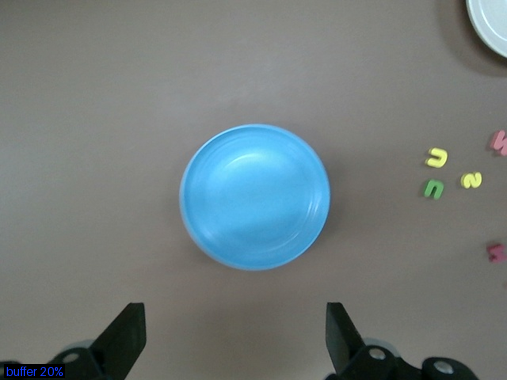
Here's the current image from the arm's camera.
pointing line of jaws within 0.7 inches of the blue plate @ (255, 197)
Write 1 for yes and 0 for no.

0

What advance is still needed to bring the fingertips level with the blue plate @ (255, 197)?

~10.5 inches

